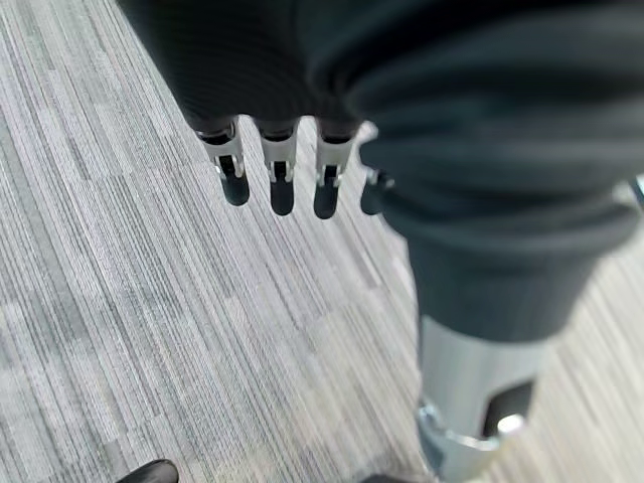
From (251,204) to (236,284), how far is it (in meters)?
0.17

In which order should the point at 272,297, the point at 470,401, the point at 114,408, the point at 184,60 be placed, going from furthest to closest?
the point at 272,297, the point at 114,408, the point at 470,401, the point at 184,60

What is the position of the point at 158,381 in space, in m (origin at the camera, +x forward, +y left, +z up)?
(0.495, 0.268, -0.192)

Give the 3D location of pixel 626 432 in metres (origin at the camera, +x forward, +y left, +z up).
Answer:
(1.008, -0.965, -0.561)

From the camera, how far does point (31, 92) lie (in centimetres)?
52.6

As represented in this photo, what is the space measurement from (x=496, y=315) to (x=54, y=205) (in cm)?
64.6

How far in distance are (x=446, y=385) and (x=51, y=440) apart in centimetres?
55.6

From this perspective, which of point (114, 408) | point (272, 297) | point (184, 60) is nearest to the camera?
point (184, 60)

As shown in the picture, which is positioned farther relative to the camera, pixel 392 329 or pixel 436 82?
pixel 392 329

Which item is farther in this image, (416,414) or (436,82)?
(416,414)

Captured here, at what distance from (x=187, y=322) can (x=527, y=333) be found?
1.828 feet

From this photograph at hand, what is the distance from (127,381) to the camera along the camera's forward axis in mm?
478

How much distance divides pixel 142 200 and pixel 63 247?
13.6 cm

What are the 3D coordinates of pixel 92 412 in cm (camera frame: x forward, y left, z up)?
(45.0, 33.9, -21.8)

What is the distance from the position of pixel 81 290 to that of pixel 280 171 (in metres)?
0.47

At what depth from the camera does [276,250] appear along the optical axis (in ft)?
2.12

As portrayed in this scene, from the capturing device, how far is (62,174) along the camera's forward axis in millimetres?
515

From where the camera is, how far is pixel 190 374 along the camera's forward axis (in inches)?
20.41

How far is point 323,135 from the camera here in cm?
13.8

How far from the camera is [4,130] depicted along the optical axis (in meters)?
0.49

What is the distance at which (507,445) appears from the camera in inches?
30.19

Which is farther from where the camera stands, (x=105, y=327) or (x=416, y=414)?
(x=416, y=414)

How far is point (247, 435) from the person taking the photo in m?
0.53
